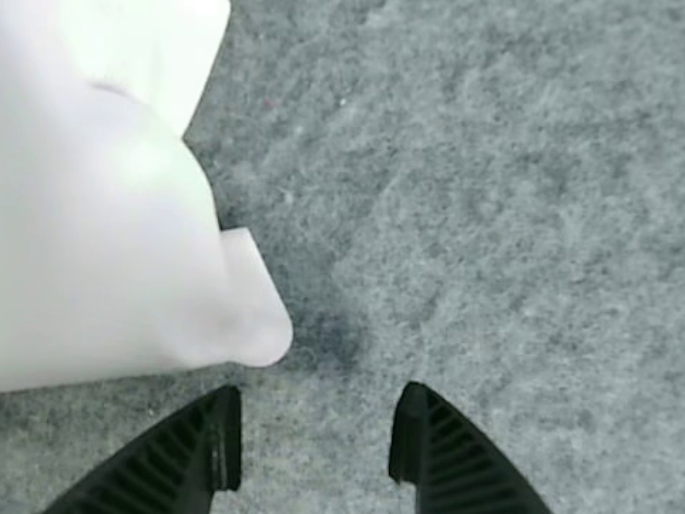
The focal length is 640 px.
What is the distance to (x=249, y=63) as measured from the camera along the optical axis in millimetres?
134

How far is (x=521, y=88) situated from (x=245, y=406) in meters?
0.090

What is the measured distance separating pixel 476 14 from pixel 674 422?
97mm

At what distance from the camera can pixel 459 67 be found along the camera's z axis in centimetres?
13.6

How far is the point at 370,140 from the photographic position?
13.7 cm

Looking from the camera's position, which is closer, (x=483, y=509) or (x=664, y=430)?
(x=483, y=509)

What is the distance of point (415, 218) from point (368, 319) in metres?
0.024

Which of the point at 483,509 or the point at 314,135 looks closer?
the point at 483,509

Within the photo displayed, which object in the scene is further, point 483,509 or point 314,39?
point 314,39

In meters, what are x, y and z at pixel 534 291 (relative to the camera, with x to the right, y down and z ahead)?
(0.041, 0.007, 0.142)

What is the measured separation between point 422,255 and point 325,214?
23 millimetres

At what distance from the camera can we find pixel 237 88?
0.442 feet

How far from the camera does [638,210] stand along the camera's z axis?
0.459 ft

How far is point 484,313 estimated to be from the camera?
0.466ft

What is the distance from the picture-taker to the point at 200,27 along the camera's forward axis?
12.3cm

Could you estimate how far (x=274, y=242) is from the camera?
139mm

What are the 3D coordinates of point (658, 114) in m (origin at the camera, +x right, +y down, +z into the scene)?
(0.064, -0.029, 0.138)

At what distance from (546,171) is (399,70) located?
3.7 centimetres

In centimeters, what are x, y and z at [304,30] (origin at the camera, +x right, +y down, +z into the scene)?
(-0.8, -4.6, 13.4)

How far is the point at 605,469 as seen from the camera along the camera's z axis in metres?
0.147

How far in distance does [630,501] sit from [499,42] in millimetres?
104
